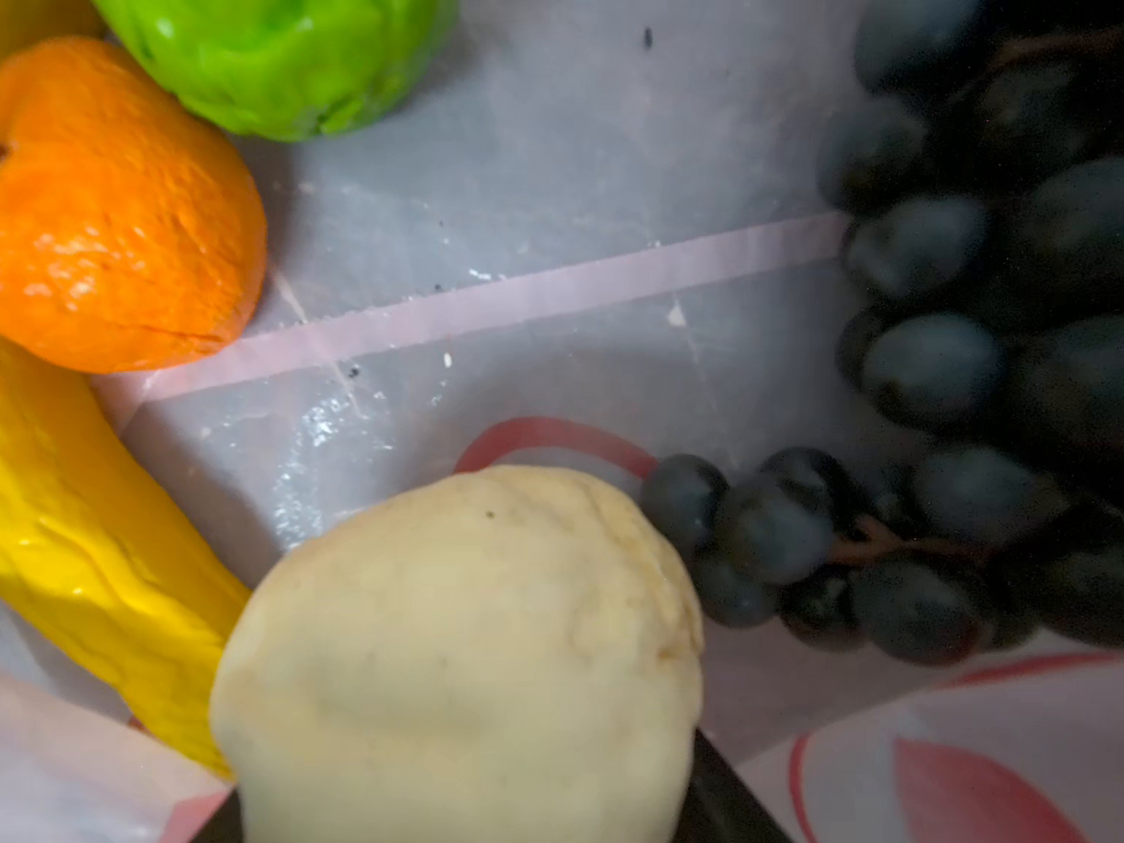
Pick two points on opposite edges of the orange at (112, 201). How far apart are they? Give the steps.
Actual size ≈ 4.8 cm
Edge pixels: (2, 335), (187, 113)
Size in the image = √((187 - 2)² + (335 - 113)²) = 289 px
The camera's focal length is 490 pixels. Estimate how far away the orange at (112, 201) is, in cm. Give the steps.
Depth = focal length × actual size / size in the image = 490 × 4.8 / 289 = 8.1 cm
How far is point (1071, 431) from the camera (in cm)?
6.8
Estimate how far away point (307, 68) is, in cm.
7.3
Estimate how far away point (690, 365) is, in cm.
11.2
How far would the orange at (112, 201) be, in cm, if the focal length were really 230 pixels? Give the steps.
Depth = focal length × actual size / size in the image = 230 × 4.8 / 289 = 3.8 cm
